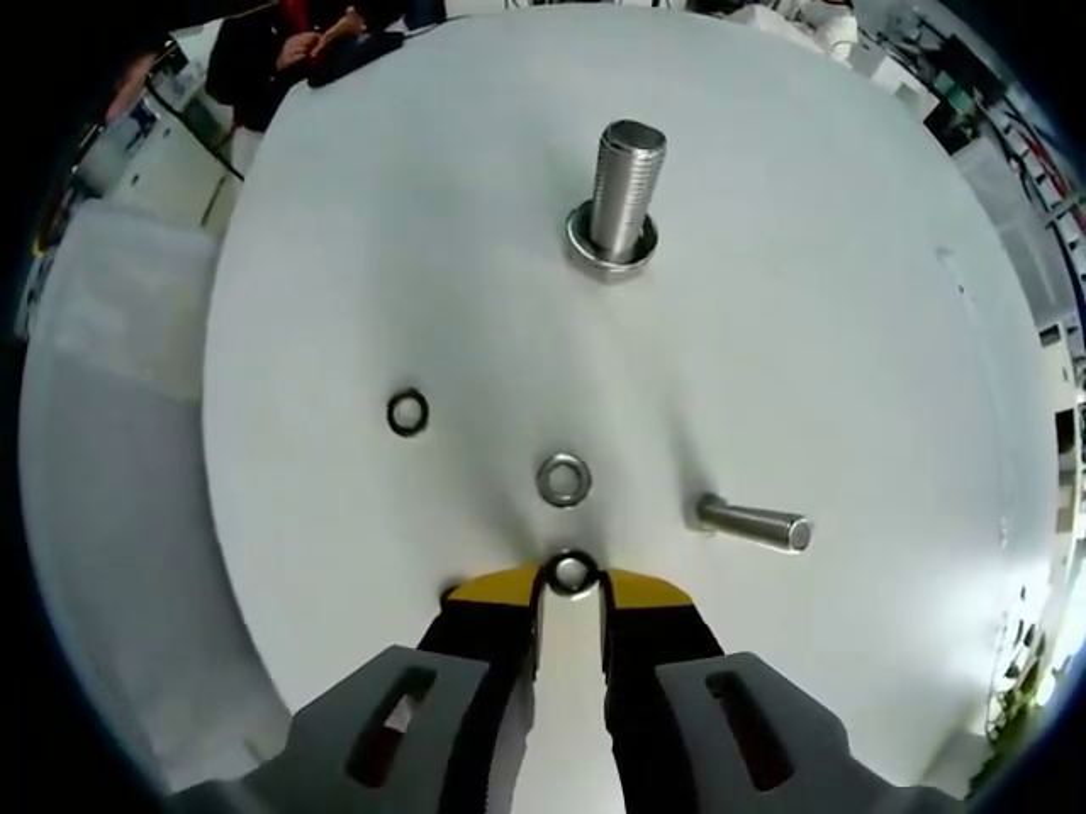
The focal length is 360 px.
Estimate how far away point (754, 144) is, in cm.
15.8
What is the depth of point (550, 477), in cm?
12.7
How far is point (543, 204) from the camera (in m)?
0.145
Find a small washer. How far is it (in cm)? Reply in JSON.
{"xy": [564, 479], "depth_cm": 12.6}
